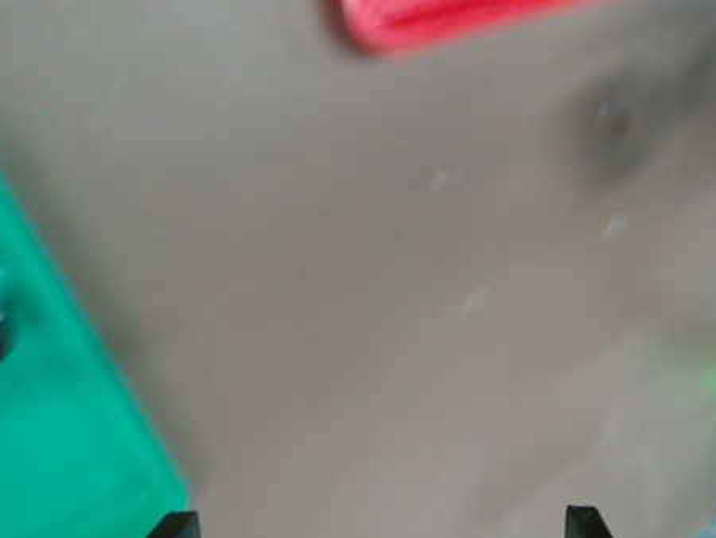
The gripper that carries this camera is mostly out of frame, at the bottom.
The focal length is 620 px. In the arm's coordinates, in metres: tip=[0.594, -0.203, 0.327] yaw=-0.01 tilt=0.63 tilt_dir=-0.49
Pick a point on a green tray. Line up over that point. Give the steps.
Green tray: at (43, 478)
Going straight down, the gripper lands at: (150, 239)
Offset right in the picture ≈ -0.097 m
Offset up in the picture ≈ -0.158 m
Picture right, in the arm's axes = (cos(yaw), sin(yaw)) = (cos(-0.01), sin(-0.01)) = (1.000, -0.010)
Picture up, in the arm's axes = (-sin(yaw), cos(yaw)) = (0.010, 1.000)
Move = offset right * picture right + offset up * picture up = -0.097 * (1.000, -0.010) + (-0.158) * (0.010, 1.000) = (-0.099, -0.157) m
Target = tip + move = (0.594, -0.203) + (-0.099, -0.157) = (0.495, -0.360) m
Distance to move = sqrt((-0.099)^2 + (-0.157)^2) = 0.186 m
Lined up before moving (within 0.02 m)? 0.186 >= 0.02, so no
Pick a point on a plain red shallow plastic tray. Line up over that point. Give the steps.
Plain red shallow plastic tray: at (404, 2)
Going straight down, the gripper lands at: (150, 239)
Offset right in the picture ≈ 0.211 m
Offset up in the picture ≈ 0.155 m
Picture right, in the arm's axes = (cos(yaw), sin(yaw)) = (cos(-0.01), sin(-0.01)) = (1.000, -0.010)
Picture up, in the arm's axes = (-sin(yaw), cos(yaw)) = (0.010, 1.000)
Move = offset right * picture right + offset up * picture up = 0.211 * (1.000, -0.010) + 0.155 * (0.010, 1.000) = (0.213, 0.153) m
Target = tip + move = (0.594, -0.203) + (0.213, 0.153) = (0.807, -0.050) m
Distance to move = sqrt(0.213^2 + 0.153^2) = 0.262 m
Lined up before moving (within 0.02 m)? 0.262 >= 0.02, so no
